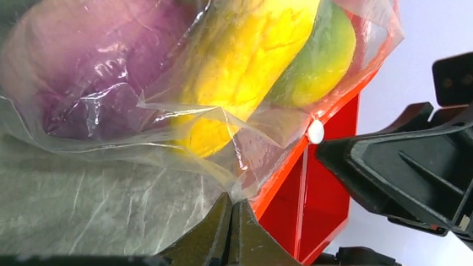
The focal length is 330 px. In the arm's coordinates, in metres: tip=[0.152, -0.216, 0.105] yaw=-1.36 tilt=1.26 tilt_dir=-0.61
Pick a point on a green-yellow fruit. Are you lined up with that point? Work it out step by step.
Green-yellow fruit: at (322, 62)
Going straight down, the gripper lands at: (86, 180)
Gap right in the image: about 0.068 m
Gap up in the image: about 0.067 m
Image right, in the arm's axes = (cos(yaw), sin(yaw)) = (cos(-1.36), sin(-1.36)) = (0.209, -0.978)
Image up, in the arm's axes = (-sin(yaw), cos(yaw)) = (0.978, 0.209)
Move = gap right * image right + gap up * image up = 0.068 * (0.209, -0.978) + 0.067 * (0.978, 0.209) = (0.080, -0.053) m
Goal = tip + move = (0.152, -0.216) + (0.080, -0.053) = (0.232, -0.269) m
Length of the move = sqrt(0.080^2 + (-0.053)^2) = 0.096 m
Lined up (within 0.02 m)? 0.096 >= 0.02, so no
